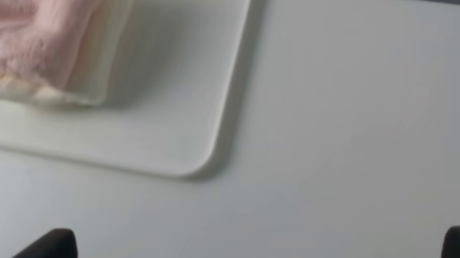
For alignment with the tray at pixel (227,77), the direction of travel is left.
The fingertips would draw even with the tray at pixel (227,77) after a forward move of 34.7cm.
